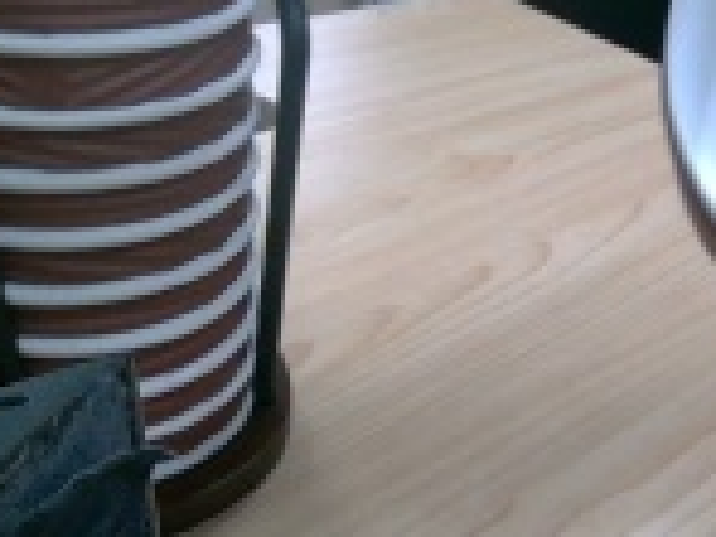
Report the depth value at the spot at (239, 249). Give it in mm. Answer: 265 mm
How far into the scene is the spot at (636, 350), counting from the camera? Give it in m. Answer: 0.355 m
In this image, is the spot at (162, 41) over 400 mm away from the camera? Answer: no
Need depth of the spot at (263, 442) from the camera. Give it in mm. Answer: 290 mm
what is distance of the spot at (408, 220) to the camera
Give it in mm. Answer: 423 mm
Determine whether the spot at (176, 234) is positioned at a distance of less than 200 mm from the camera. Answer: no
